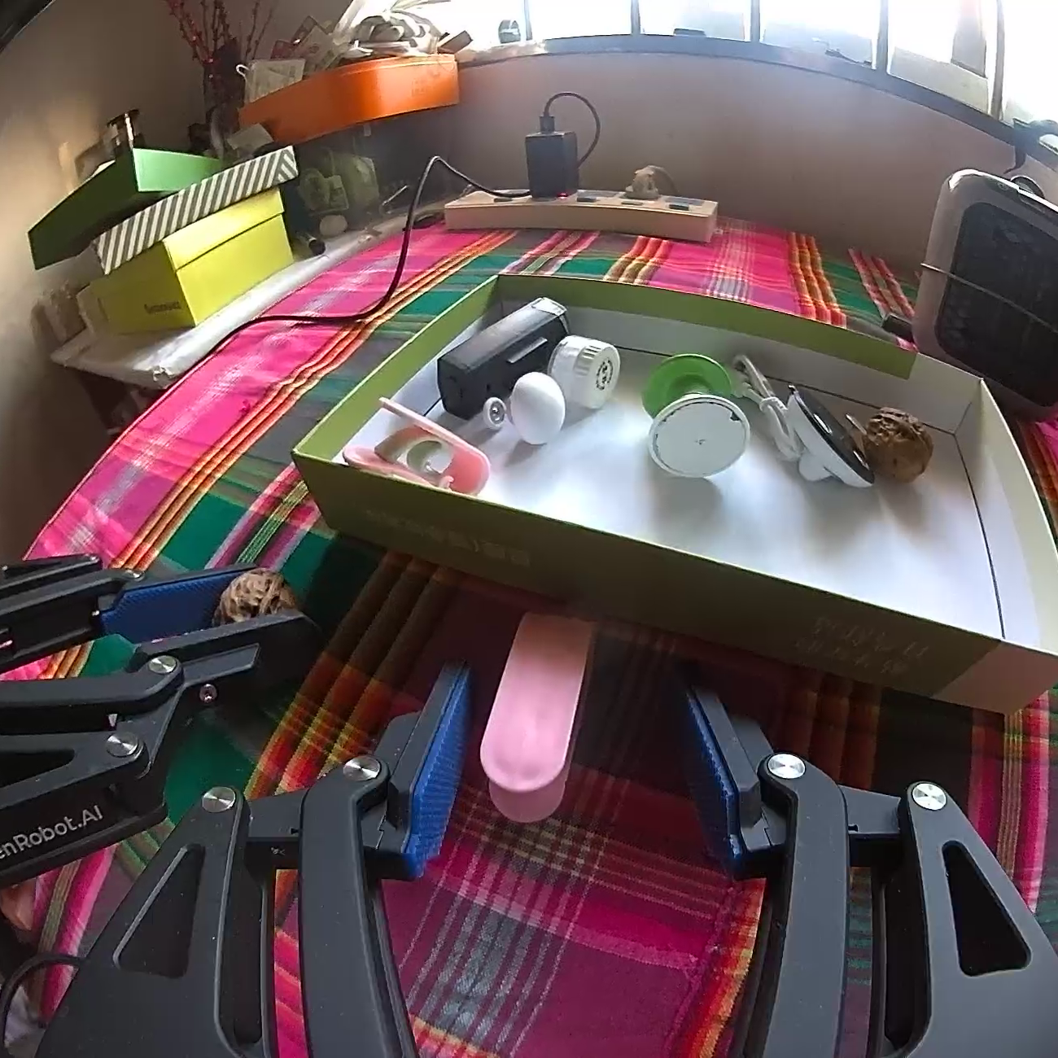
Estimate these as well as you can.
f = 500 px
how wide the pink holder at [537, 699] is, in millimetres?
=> 18 millimetres
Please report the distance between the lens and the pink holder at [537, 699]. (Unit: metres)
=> 0.103 metres
